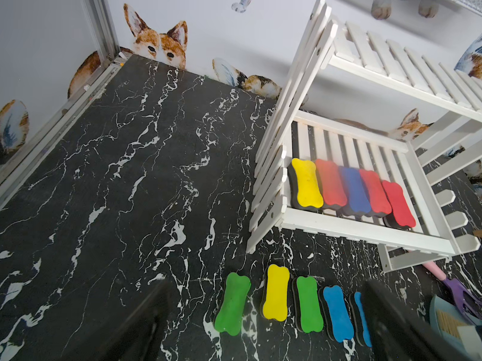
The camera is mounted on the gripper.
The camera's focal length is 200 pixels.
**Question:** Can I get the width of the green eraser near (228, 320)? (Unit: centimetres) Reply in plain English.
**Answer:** The green eraser near (228, 320) measures 3 cm across.

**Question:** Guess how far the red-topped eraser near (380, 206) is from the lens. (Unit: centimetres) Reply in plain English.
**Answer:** Measured from the camera, the red-topped eraser near (380, 206) is 29 cm away.

